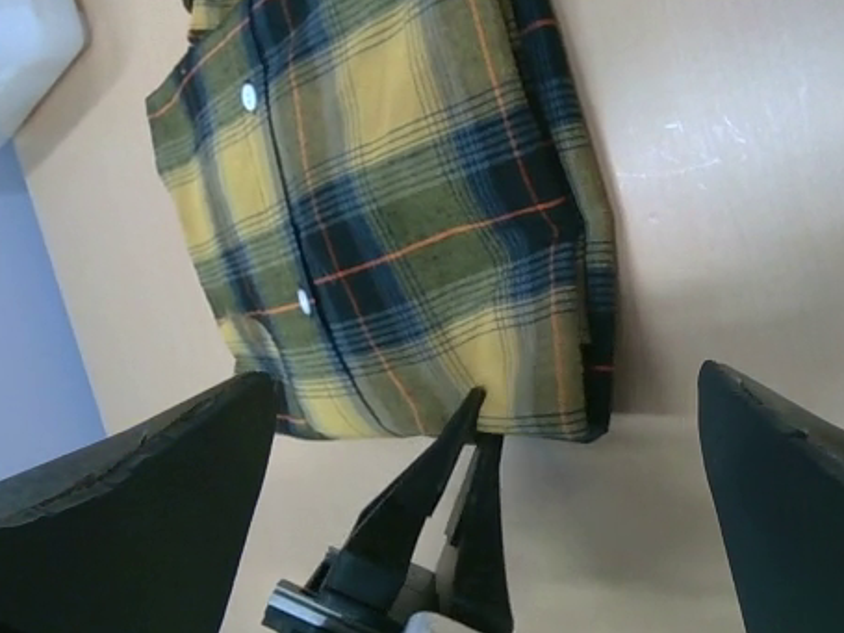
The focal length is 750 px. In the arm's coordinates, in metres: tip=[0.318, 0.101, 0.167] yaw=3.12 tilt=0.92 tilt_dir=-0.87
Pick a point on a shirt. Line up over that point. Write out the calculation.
Shirt: at (377, 173)
Where the gripper would land: (779, 269)
Offset right in the picture ≈ -0.159 m
Offset up in the picture ≈ 0.029 m
Picture right, in the arm's axes = (cos(yaw), sin(yaw)) = (cos(3.12), sin(3.12)) = (-1.000, 0.022)
Picture up, in the arm's axes = (-sin(yaw), cos(yaw)) = (-0.022, -1.000)
Move = offset right × picture right + offset up × picture up = -0.159 × (-1.000, 0.022) + 0.029 × (-0.022, -1.000) = (0.158, -0.032) m
New position = tip + move = (0.318, 0.101) + (0.158, -0.032) = (0.476, 0.069) m
Length of the move = √(0.158² + (-0.032)²) = 0.161 m
Lined up to begin with (within 0.02 m)? 0.161 ≥ 0.02, so no
